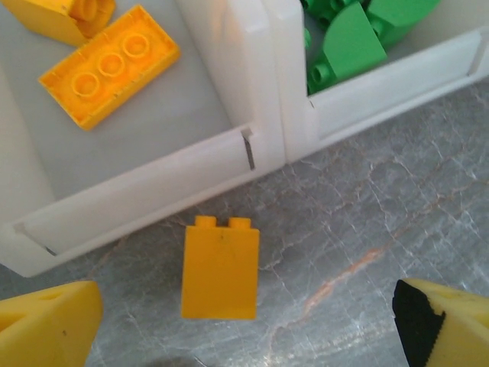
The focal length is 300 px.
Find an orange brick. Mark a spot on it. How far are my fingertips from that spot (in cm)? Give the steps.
Where the fingertips would meet: pixel (244, 295), depth ≈ 9.4 cm
Orange brick: pixel (220, 266), depth ≈ 12.9 cm
Forward = object depth − fingertip depth = 12.9 − 9.4 = 3.5 cm
Right of the fingertips ≈ -1.0 cm
Down from the fingertips ≈ 0.0 cm
Total distance = √(forward² + right² + down²) = √(3.5² + (-1.0)² + 0.0²) = 3.6 cm
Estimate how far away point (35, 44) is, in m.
0.160
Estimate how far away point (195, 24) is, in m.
0.156
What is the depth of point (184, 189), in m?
0.125
